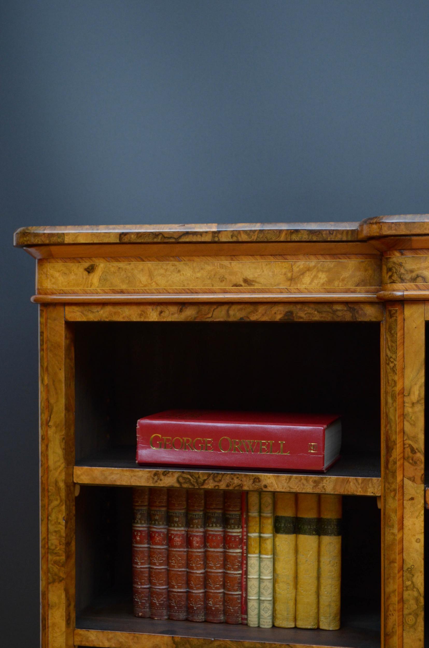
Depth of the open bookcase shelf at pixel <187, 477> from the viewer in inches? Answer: 47.1
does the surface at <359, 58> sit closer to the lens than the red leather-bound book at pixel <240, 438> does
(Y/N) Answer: N
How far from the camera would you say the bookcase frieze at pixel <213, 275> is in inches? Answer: 46.2
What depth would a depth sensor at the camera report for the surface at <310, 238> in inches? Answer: 44.6
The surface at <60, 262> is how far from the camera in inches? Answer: 47.3
